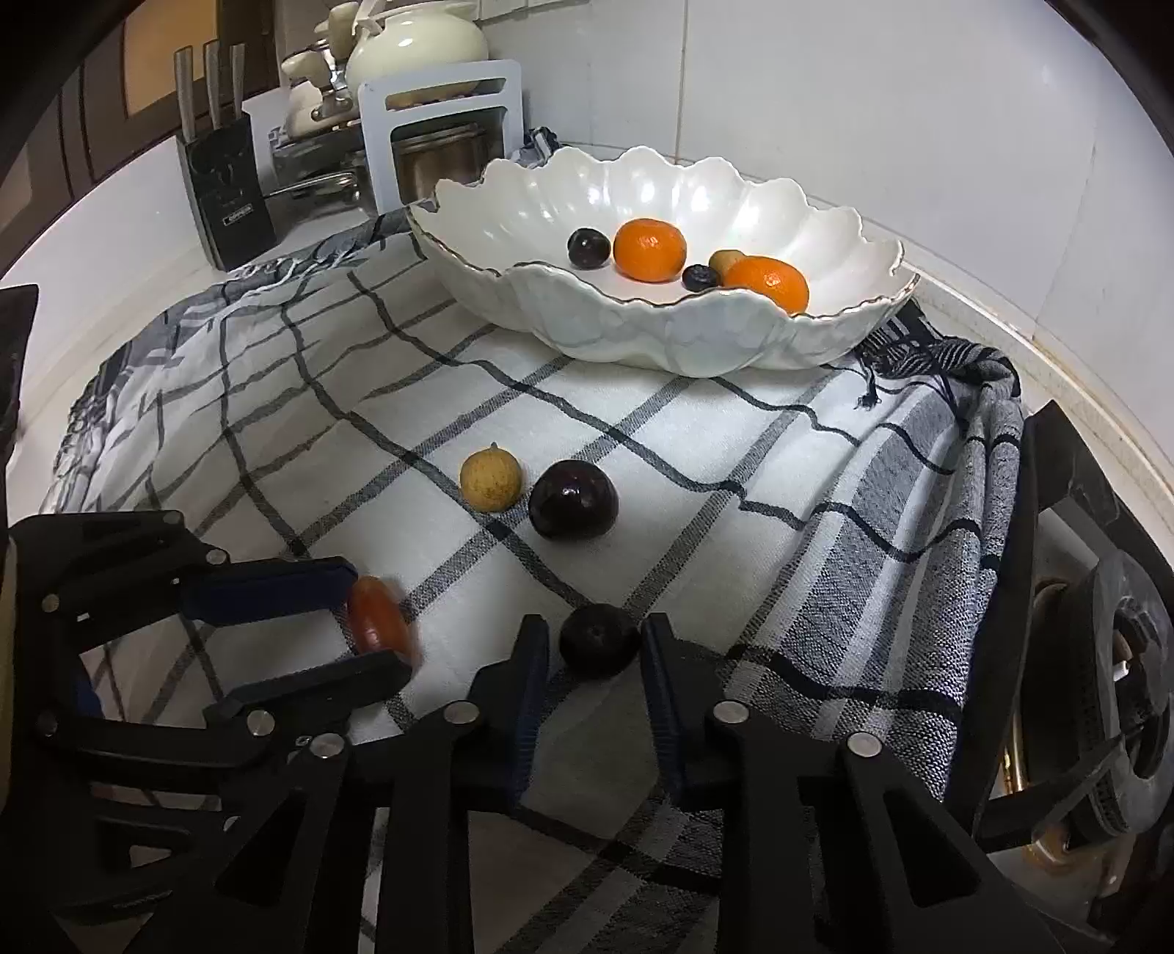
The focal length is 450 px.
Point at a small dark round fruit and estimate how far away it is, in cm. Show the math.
Pixel: (572, 498)
Edges: (529, 499), (617, 499)
Apparent size = 617 - 529 = 88 px
Physical size ≈ 2.8 cm
Depth = focal length × physical size / apparent size = 450 × 2.8 / 88 = 14.3 cm
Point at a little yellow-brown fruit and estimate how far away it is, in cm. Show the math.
Pixel: (491, 475)
Edges: (477, 452), (506, 509)
Apparent size = √((506 - 477)² + (509 - 452)²) = 64 px
Physical size ≈ 2.2 cm
Depth = focal length × physical size / apparent size = 450 × 2.2 / 64 = 15.5 cm
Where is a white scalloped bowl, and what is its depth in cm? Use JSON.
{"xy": [495, 236], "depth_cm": 25.2}
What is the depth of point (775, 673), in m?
0.111
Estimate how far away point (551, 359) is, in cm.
21.3
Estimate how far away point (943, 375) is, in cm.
19.6
